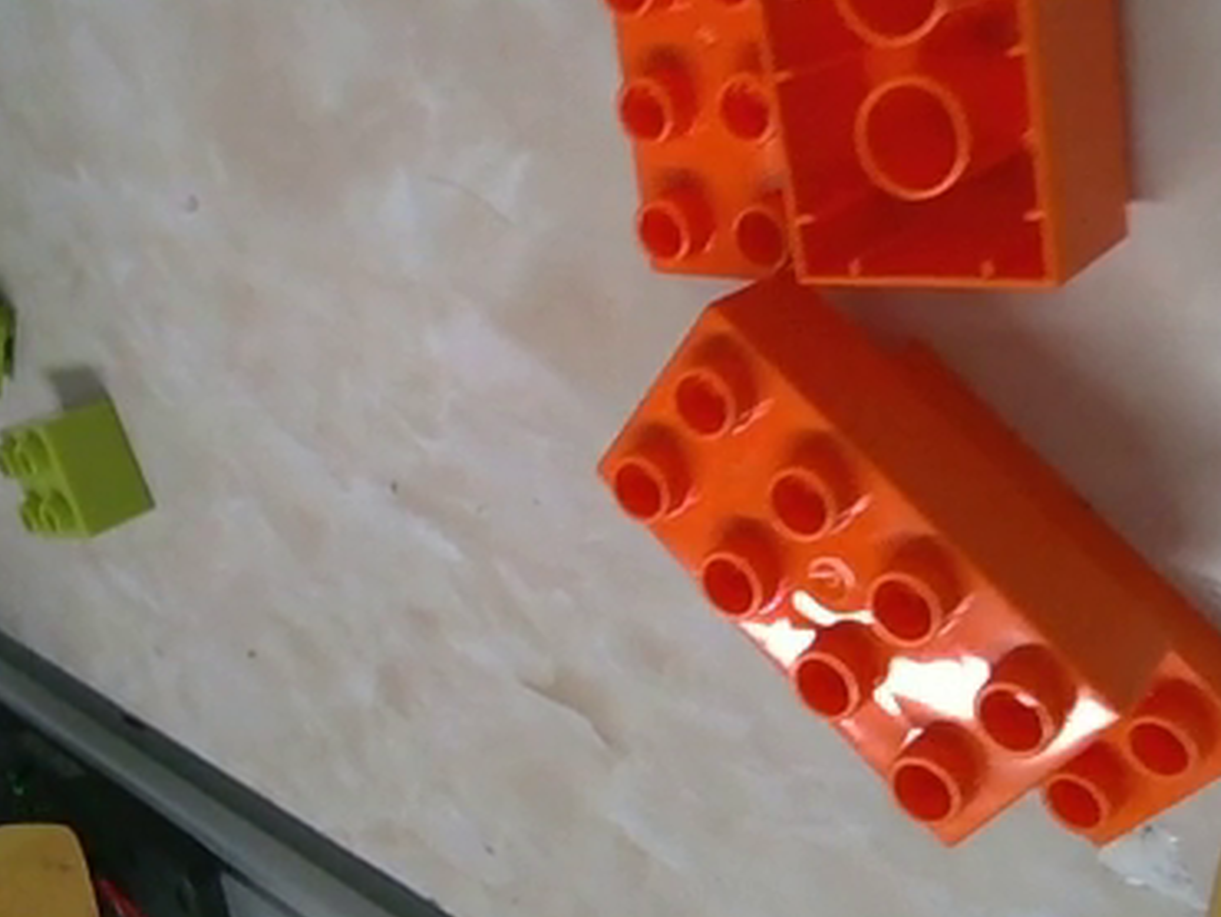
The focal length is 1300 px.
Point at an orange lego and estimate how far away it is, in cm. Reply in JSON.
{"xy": [942, 598], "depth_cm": 13.9}
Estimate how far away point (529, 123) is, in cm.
20.0
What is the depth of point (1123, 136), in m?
0.141
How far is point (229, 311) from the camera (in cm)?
27.9
